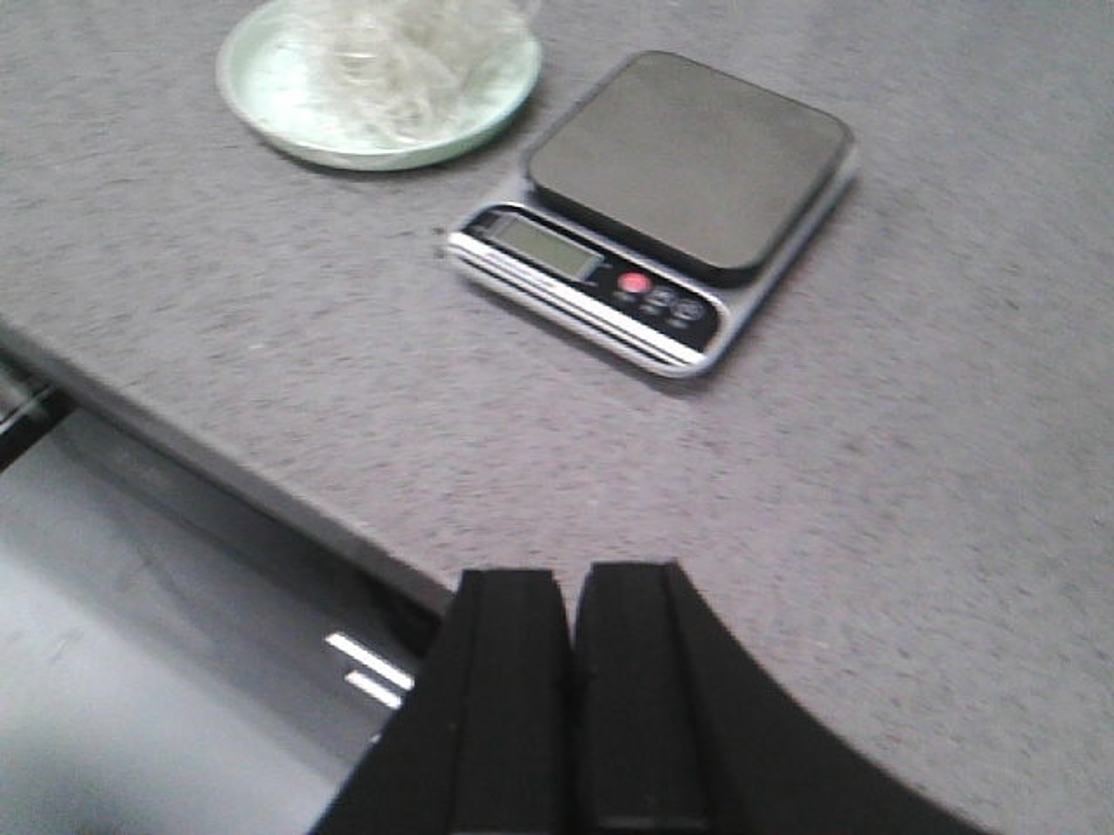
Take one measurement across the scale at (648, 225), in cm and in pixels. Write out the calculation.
Actual size ~ 14.2 cm
Edge pixels: (556, 126), (772, 285)
Size in pixels = sqrt((772 - 556)**2 + (285 - 126)**2) = 268 px
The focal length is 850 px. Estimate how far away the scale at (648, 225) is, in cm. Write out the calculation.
Depth = focal length * actual size / size in pixels = 850 * 14.2 / 268 = 45.0 cm
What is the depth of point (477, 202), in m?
0.471
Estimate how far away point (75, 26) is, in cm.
55.4
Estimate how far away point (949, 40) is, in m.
0.591
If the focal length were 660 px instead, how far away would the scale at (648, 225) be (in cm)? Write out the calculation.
Depth = focal length * actual size / size in pixels = 660 * 14.2 / 268 = 35.0 cm
